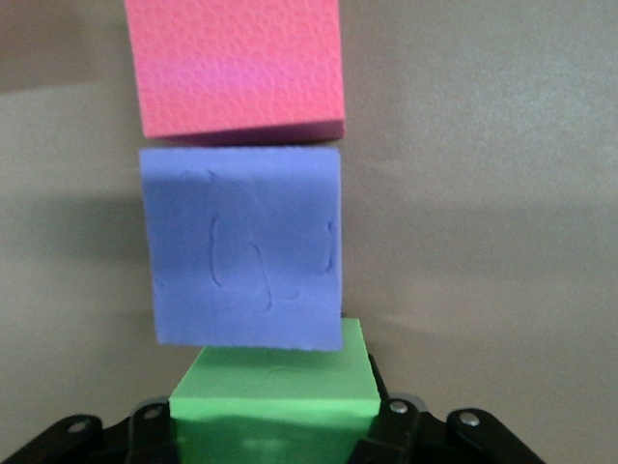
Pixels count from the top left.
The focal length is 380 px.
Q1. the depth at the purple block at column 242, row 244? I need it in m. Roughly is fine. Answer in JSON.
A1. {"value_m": 0.11}

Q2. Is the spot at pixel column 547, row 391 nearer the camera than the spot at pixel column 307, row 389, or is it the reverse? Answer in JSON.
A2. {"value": "spot at pixel column 307, row 389"}

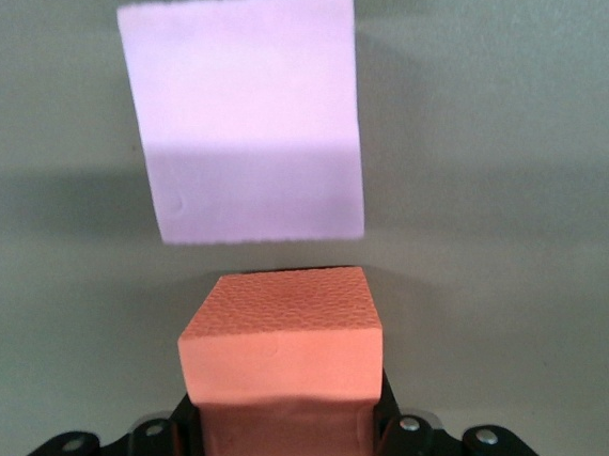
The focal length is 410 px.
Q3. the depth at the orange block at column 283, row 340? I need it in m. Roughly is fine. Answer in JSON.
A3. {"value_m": 0.12}

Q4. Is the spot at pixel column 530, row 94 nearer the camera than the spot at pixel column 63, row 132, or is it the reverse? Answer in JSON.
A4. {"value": "spot at pixel column 530, row 94"}

